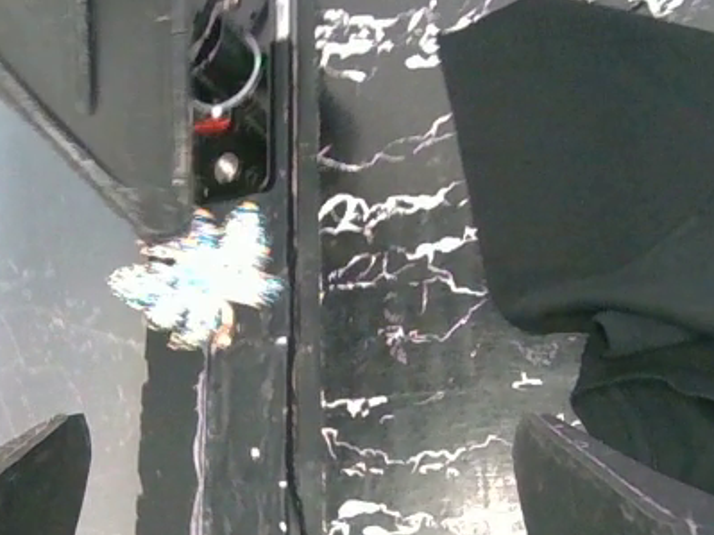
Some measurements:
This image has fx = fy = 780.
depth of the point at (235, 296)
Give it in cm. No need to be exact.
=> 20 centimetres
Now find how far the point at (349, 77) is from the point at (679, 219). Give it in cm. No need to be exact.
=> 25 centimetres
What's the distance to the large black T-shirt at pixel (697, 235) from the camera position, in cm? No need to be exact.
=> 43 centimetres
